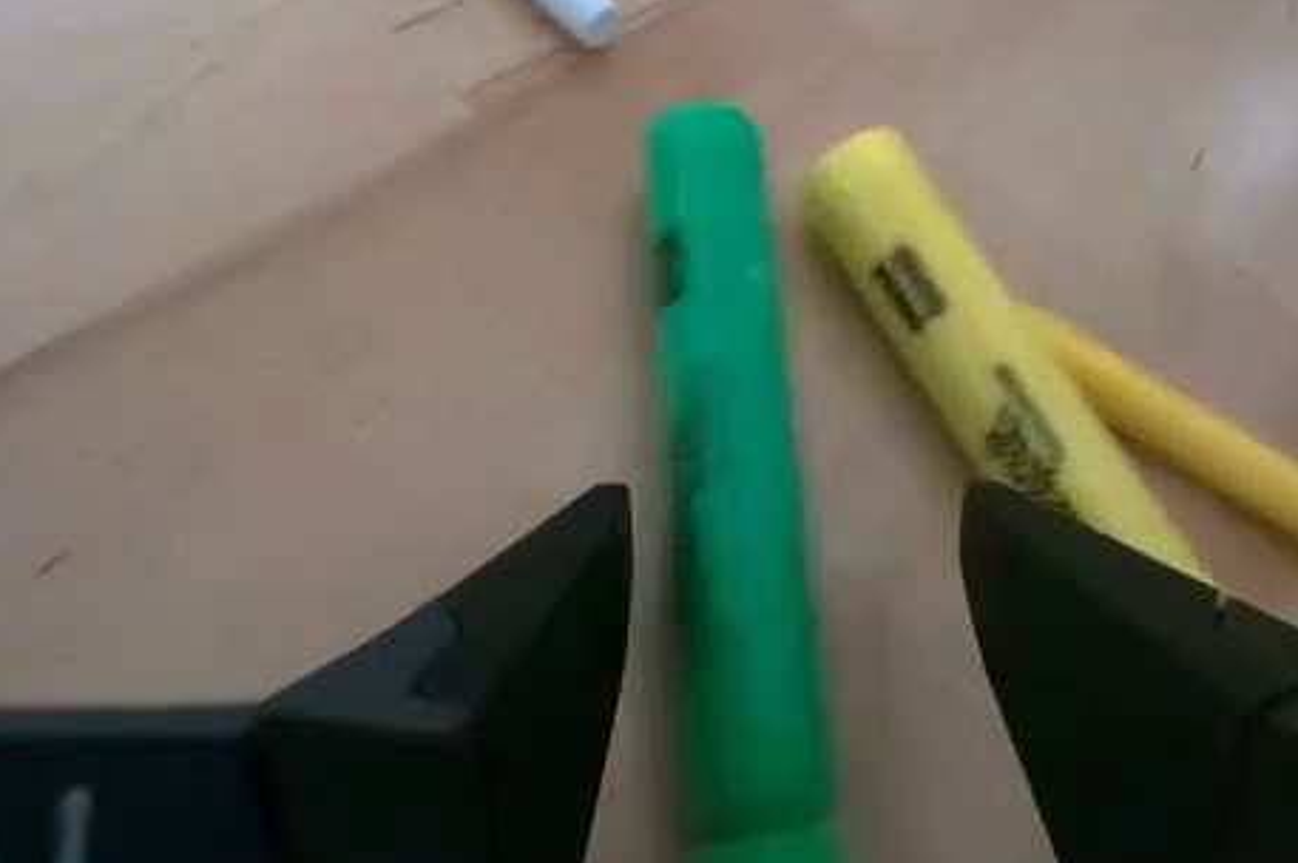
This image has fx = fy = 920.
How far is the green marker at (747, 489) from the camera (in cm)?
11.8
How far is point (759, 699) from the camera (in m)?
0.102
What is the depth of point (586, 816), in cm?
8.6
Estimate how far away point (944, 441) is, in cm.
13.8
